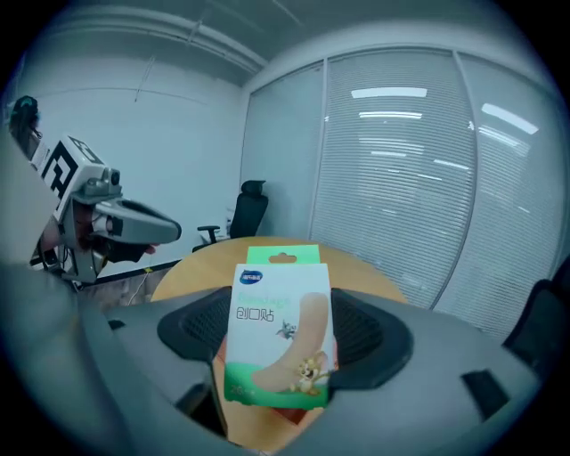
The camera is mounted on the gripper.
I need the actual distance from the spot at <240, 224> to the spot at <346, 235>, not the on-screen one. Answer in cm.

102.7

Which is closer to the camera if you compare the spot at <302, 190> and the spot at <367, 277>?

spot at <367, 277>

What is the depth value of the spot at <240, 186>, in cm?

179.1

From this vantage point, how far off is the spot at <240, 224>, in cm?

138.3

Report the depth value at the spot at <285, 222>. Answer in cm.

131.3

